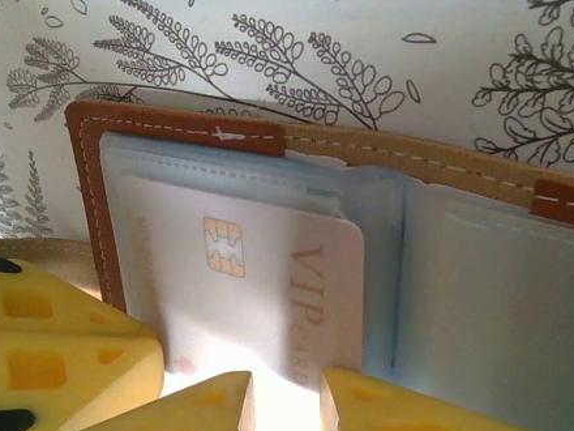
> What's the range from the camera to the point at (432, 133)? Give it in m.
0.081 m.
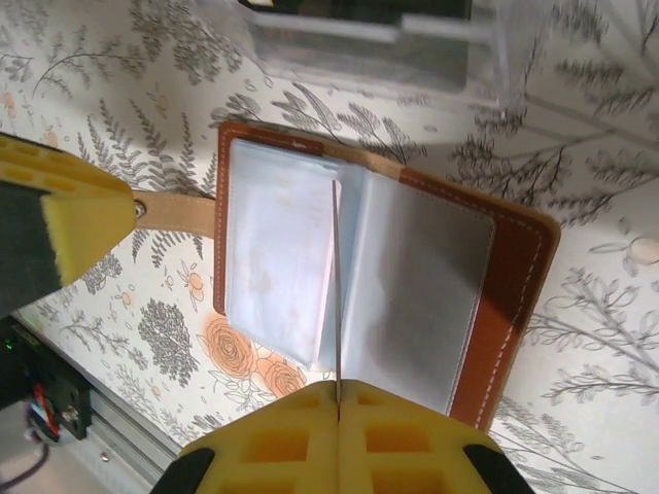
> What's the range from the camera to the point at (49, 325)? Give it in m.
0.367 m.
